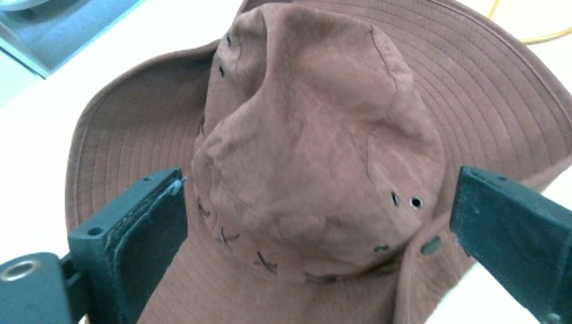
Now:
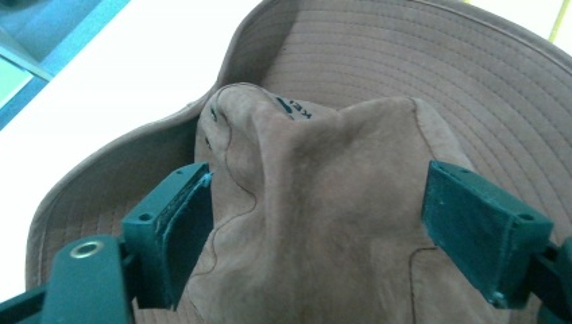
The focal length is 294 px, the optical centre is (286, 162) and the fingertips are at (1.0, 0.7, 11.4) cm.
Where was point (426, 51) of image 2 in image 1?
[392, 23]
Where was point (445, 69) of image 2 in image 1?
[405, 36]
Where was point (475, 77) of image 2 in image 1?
[426, 40]
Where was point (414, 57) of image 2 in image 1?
[381, 26]
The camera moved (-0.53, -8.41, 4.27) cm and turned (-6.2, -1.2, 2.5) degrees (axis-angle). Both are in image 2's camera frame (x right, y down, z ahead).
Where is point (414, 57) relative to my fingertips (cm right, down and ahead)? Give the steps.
Match in image 1: (381, 26)
Lens distortion: small
With the camera's turn undone = (381, 26) rotated by (6.2, 1.2, -2.5) degrees = (387, -21)
Disparity in y = -21 - 57 = -78 px
Pixels from centre = -21 - 162 = -183 px
Depth = (focal length · move down - pixels from centre · move ahead) / disparity = (294 · (-8.41) - (-183) · 4.27) / (-78) = (-2472.54 - (-781.41)) / (-78) = -1691.13 / (-78) = 21.7 cm
Right of the camera ≈ 9.6 cm
Down from the camera ≈ -7.8 cm
From the fingertips = (right, down, depth) - fingertips = (9.6, -7.8, 21.7) - (1.0, 0.7, 11.4) = (8.6, -8.5, 10.3) cm
Would closing now pinch that exact spot? no
